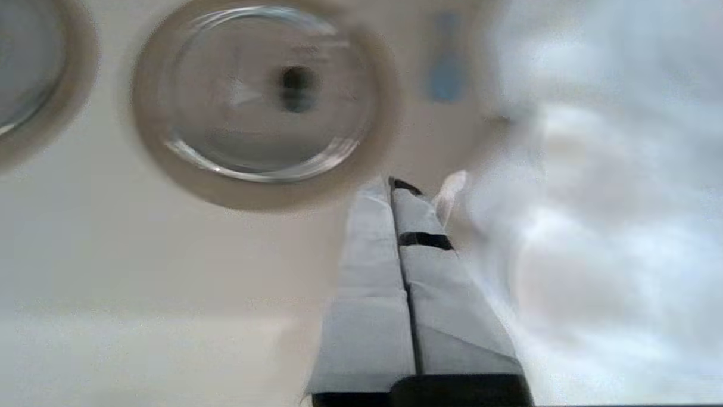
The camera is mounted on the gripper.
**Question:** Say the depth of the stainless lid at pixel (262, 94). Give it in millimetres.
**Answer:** about 459 mm

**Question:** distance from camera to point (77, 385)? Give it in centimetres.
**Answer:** about 34 cm

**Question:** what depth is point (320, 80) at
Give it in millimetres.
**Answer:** about 478 mm

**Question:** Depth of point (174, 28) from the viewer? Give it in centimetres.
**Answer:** about 46 cm

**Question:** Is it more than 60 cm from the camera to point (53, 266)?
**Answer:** nope

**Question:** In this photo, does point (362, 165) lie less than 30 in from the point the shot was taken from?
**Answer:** yep

